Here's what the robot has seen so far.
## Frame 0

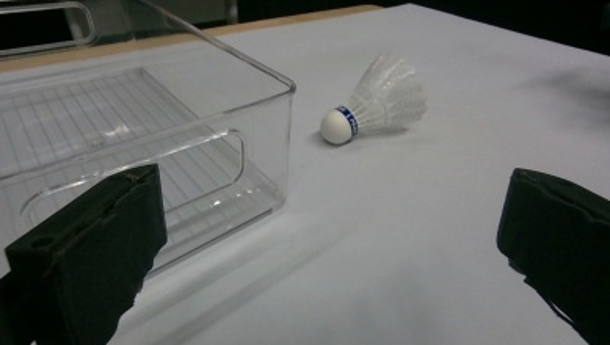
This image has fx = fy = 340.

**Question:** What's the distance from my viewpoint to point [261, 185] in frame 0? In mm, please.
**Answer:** 189 millimeters

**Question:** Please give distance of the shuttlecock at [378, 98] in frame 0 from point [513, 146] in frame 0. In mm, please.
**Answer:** 128 millimeters

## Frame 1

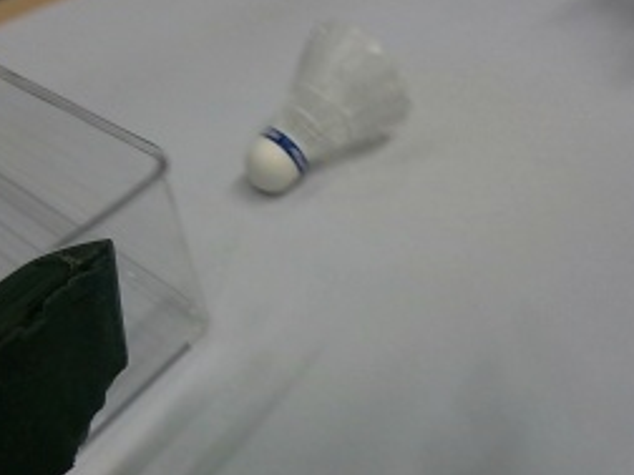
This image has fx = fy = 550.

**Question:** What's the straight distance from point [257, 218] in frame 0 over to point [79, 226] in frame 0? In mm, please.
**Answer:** 142 millimeters

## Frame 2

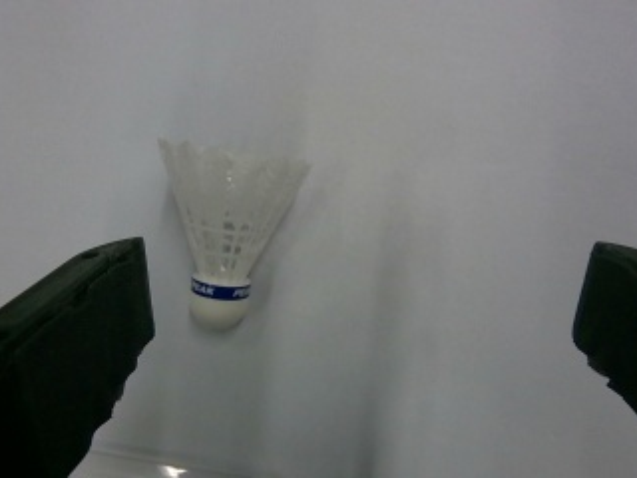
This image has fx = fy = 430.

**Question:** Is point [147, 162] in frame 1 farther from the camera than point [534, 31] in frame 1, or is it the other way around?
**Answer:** Point [534, 31] in frame 1

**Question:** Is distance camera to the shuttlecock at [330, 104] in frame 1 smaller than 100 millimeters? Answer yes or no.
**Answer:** No

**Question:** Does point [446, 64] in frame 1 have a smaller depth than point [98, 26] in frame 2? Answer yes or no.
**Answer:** No

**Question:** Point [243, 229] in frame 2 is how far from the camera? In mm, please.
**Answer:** 176 millimeters

